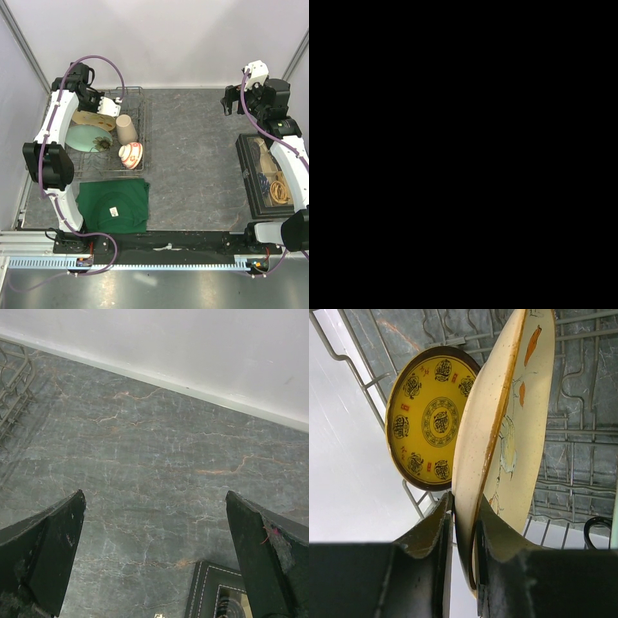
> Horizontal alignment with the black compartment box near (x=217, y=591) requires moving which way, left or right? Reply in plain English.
For alignment with the black compartment box near (x=217, y=591), the direction of travel is right.
